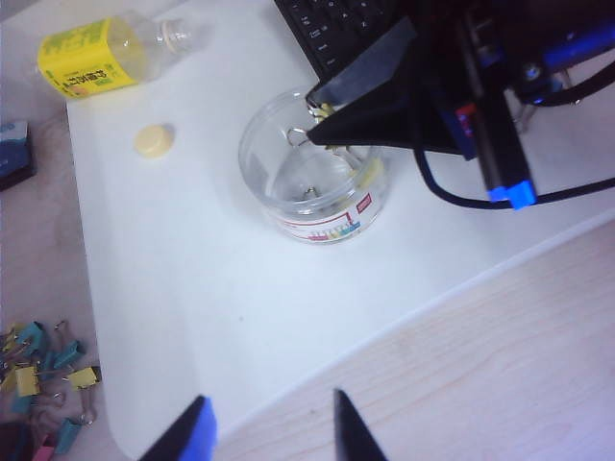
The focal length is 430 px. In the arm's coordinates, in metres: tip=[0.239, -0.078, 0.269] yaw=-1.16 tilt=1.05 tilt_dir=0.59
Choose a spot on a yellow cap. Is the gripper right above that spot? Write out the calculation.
Yellow cap: at (155, 139)
Where the gripper would land: (396, 457)
Error right in the image ≈ -0.205 m
Error up in the image ≈ 0.269 m
Image right, in the arm's axes = (cos(yaw), sin(yaw)) = (cos(-1.16), sin(-1.16)) = (0.399, -0.917)
Image up, in the arm's axes = (-sin(yaw), cos(yaw)) = (0.917, 0.399)
Move = error right * image right + error up * image up = -0.205 * (0.399, -0.917) + 0.269 * (0.917, 0.399) = (0.165, 0.295) m
Goal = tip + move = (0.239, -0.078) + (0.165, 0.295) = (0.404, 0.217) m
Length of the move = sqrt(0.165^2 + 0.295^2) = 0.338 m
Lined up (within 0.02 m)? 0.338 >= 0.02, so no
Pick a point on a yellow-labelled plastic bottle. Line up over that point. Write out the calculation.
Yellow-labelled plastic bottle: at (116, 52)
Where the gripper would land: (396, 457)
Error right in the image ≈ -0.239 m
Error up in the image ≈ 0.354 m
Image right, in the arm's axes = (cos(yaw), sin(yaw)) = (cos(-1.16), sin(-1.16)) = (0.399, -0.917)
Image up, in the arm's axes = (-sin(yaw), cos(yaw)) = (0.917, 0.399)
Move = error right * image right + error up * image up = -0.239 * (0.399, -0.917) + 0.354 * (0.917, 0.399) = (0.229, 0.360) m
Goal = tip + move = (0.239, -0.078) + (0.229, 0.360) = (0.468, 0.282) m
Length of the move = sqrt(0.229^2 + 0.360^2) = 0.427 m
Already lined up (within 0.02 m)? 0.427 >= 0.02, so no
